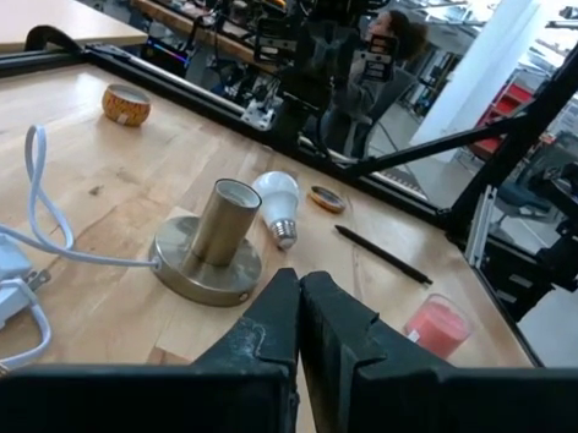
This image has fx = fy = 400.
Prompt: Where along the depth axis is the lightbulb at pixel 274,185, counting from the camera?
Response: 472 mm

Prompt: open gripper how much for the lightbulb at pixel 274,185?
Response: 43 mm

